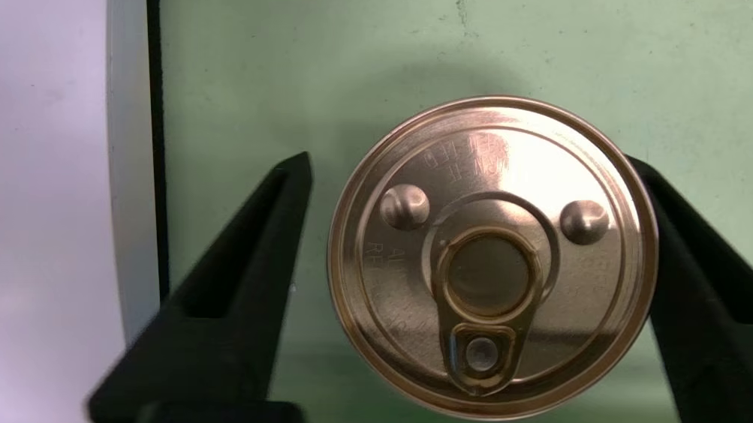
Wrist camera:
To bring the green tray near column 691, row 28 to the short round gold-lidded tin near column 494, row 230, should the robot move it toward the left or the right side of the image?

left

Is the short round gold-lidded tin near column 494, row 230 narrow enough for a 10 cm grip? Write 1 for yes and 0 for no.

1

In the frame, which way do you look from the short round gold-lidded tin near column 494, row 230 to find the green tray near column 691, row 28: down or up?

up

